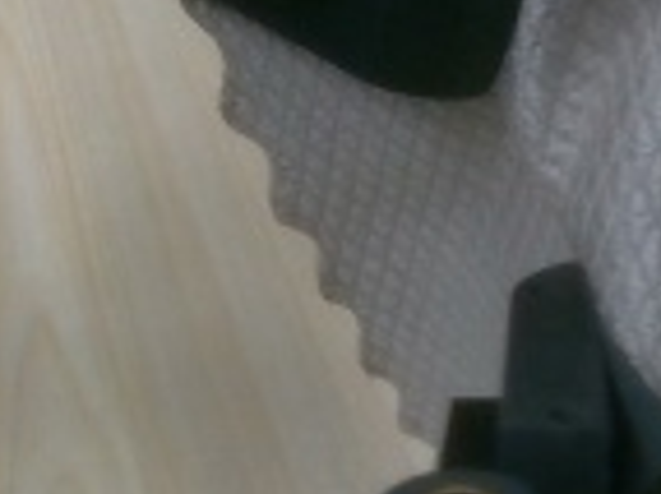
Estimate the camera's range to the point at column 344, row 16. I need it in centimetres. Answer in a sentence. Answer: From where the picture was taken, the point at column 344, row 16 is about 9.9 cm away.
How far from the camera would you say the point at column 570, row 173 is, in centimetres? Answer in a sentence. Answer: The distance between the lens and the point at column 570, row 173 is 9.5 cm.
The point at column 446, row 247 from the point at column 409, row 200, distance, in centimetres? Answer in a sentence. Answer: The distance from the point at column 446, row 247 to the point at column 409, row 200 is 0.7 cm.
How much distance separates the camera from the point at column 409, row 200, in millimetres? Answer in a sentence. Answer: Seen from the camera, the point at column 409, row 200 lies at a depth of 124 mm.
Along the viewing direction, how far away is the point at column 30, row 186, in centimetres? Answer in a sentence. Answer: The camera is separated from the point at column 30, row 186 by 30.2 cm.
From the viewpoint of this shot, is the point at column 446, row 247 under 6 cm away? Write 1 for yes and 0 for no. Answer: 0
